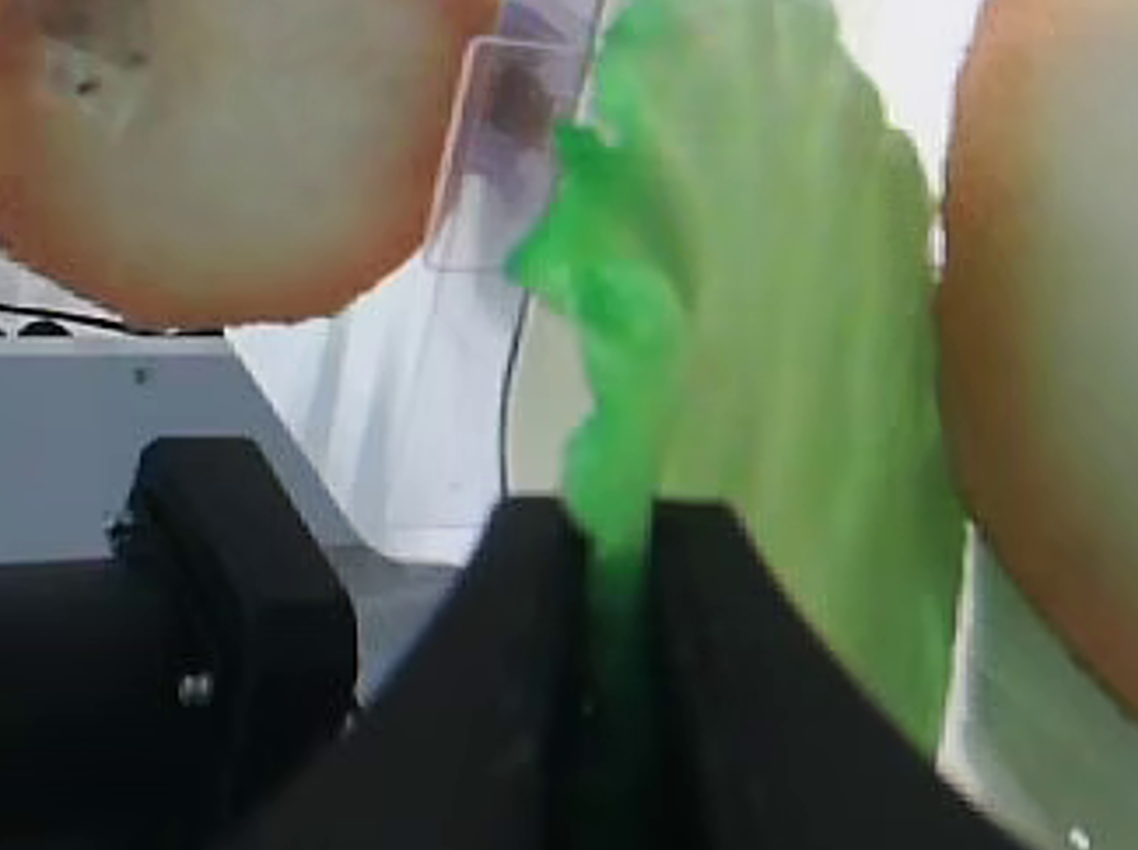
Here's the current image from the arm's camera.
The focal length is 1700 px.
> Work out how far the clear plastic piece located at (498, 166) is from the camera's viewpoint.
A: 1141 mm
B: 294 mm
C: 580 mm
B
